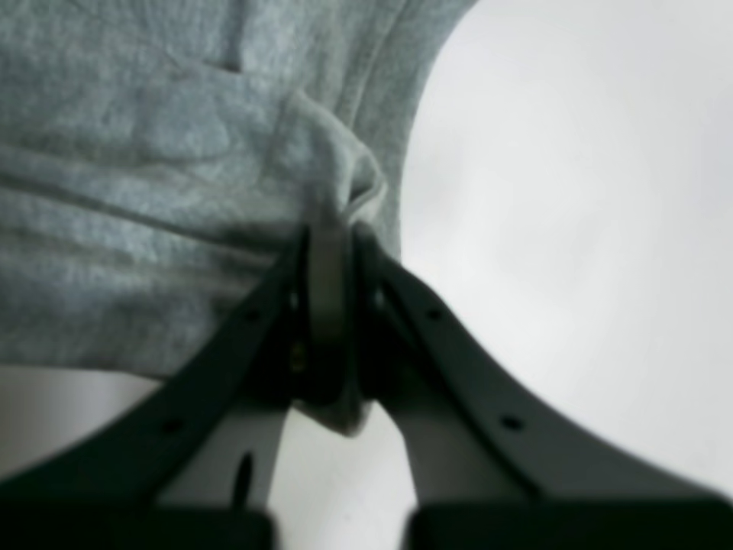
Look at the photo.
<question>Checking: how far is the point at column 511, row 95 from my camera right now?
A) 310 millimetres B) 176 millimetres</question>
<answer>B)</answer>
<question>what depth is the point at column 535, row 255 at
A) 607 millimetres B) 1107 millimetres C) 333 millimetres D) 183 millimetres</question>
<answer>D)</answer>
<question>Tell me the distance between the camera and the point at column 12, row 232.
A) 215 millimetres B) 405 millimetres C) 114 millimetres</question>
<answer>C)</answer>
<question>What distance separates the point at column 40, row 152 from the camera?
A) 235 millimetres B) 473 millimetres C) 116 millimetres</question>
<answer>C)</answer>
<question>Is the point at column 549, row 306 or is the point at column 263, row 51 the farther one from the camera?
A) the point at column 549, row 306 B) the point at column 263, row 51</question>
<answer>A)</answer>
<question>what depth is the point at column 466, row 77 at
A) 116 millimetres B) 79 millimetres C) 171 millimetres</question>
<answer>C)</answer>
<question>How distant is the point at column 511, row 95 from the point at column 40, row 152?
A) 170 millimetres B) 44 millimetres C) 22 millimetres D) 86 millimetres</question>
<answer>A)</answer>
